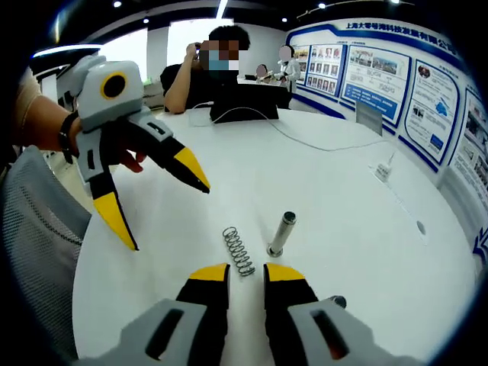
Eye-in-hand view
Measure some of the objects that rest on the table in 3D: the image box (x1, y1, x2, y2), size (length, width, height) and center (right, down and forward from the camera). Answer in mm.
metal pin: [267, 211, 297, 257], [12, 11, 58], [33, 50, 135] mm

